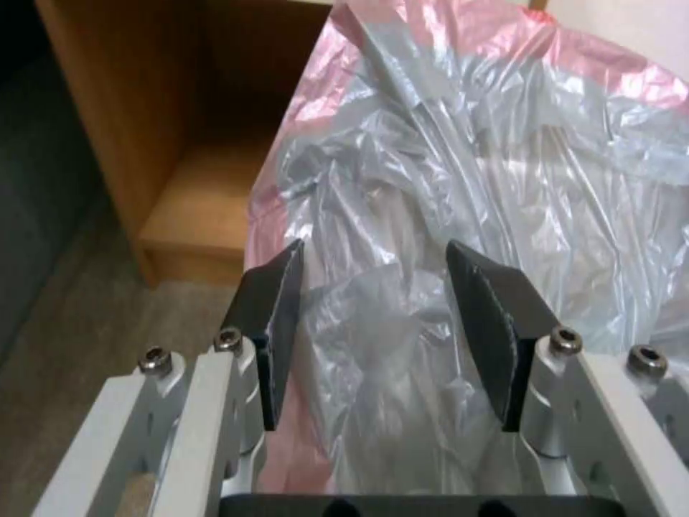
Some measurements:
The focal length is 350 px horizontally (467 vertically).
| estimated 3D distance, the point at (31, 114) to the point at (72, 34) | 0.197 m |
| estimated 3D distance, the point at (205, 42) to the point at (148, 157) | 0.198 m |
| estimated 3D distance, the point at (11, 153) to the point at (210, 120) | 0.234 m |
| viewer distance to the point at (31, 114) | 0.417 m |
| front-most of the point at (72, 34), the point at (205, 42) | The point at (72, 34) |
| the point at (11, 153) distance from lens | 0.393 m |
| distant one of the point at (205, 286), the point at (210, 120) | The point at (210, 120) |
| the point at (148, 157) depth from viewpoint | 0.416 m |
